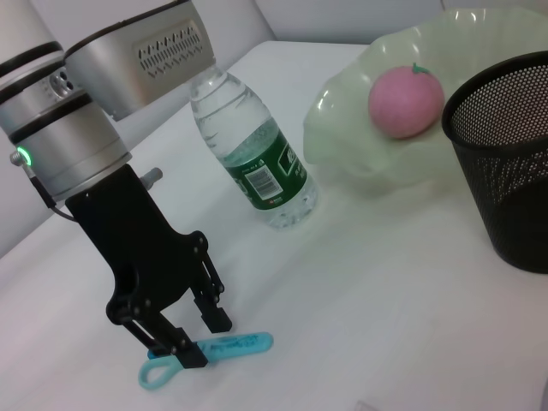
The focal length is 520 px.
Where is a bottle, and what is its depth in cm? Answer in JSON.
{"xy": [241, 132], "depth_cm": 41.9}
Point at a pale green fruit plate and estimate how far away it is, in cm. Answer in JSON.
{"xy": [467, 40], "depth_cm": 48.2}
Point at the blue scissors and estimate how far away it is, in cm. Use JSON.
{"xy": [225, 347], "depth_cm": 39.5}
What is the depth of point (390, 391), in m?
0.31
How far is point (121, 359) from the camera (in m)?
0.46
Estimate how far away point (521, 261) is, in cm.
31.9
